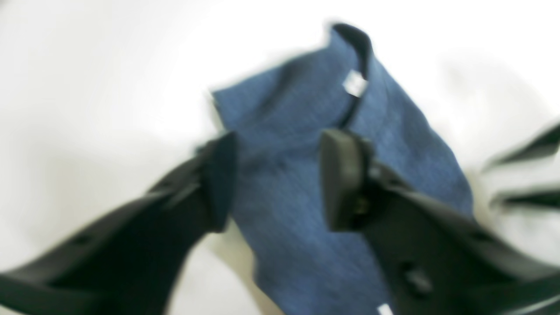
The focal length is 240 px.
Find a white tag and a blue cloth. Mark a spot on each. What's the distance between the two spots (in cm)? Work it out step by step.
White tag: pixel (354, 83), depth ≈ 20.8 cm
Blue cloth: pixel (306, 131), depth ≈ 20.2 cm
Difference in the image plane ≈ 6.0 cm
Depth difference = 20.8 - 20.2 = 0.6 cm
Straight-line distance = sqrt(difference in the image plane^2 + depth difference^2) = sqrt(6.0^2 + 0.6^2) = 6.0 cm
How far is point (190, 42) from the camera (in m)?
0.226
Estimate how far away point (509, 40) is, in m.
0.215
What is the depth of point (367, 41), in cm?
21.1
